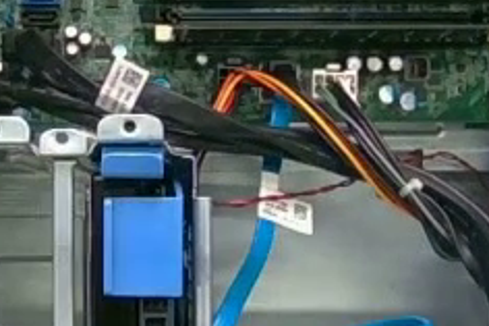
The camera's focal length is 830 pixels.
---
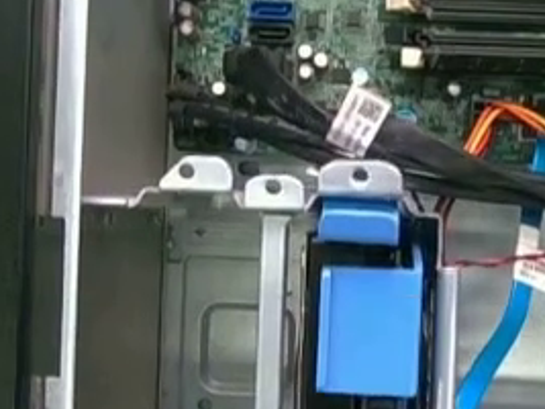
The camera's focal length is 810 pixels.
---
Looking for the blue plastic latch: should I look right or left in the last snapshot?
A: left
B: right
B
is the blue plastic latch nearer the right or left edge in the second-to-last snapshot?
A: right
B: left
B
